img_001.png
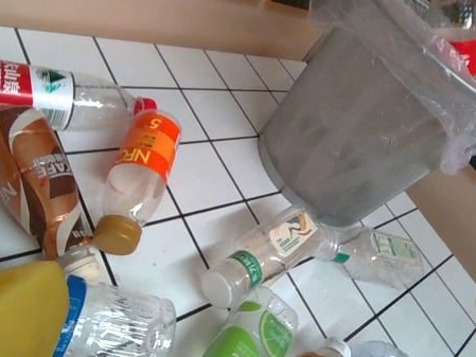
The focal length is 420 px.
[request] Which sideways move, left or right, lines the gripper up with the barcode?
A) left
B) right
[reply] A) left
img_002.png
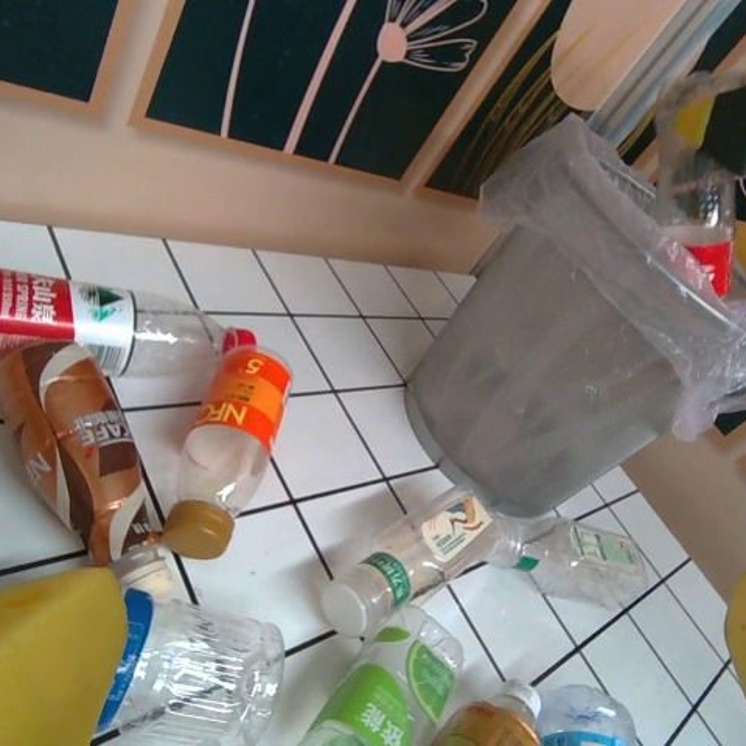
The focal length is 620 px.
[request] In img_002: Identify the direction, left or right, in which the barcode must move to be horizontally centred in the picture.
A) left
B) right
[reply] B) right
